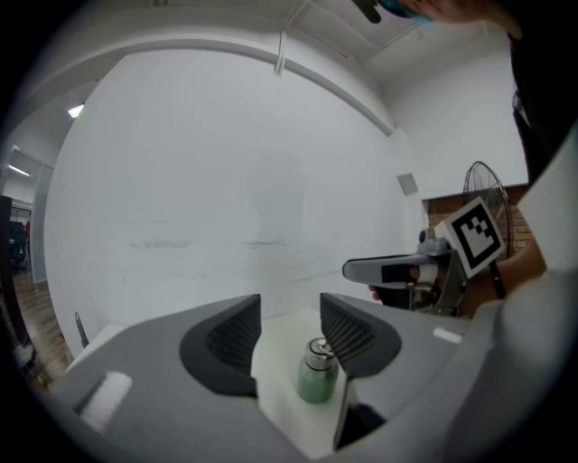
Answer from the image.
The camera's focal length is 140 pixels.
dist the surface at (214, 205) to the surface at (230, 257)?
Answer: 17.2 cm
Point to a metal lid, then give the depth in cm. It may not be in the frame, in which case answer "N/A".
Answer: (319, 350), 17.3 cm
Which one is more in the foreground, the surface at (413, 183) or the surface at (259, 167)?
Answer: the surface at (259, 167)
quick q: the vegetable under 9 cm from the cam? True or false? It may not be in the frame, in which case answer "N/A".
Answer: N/A
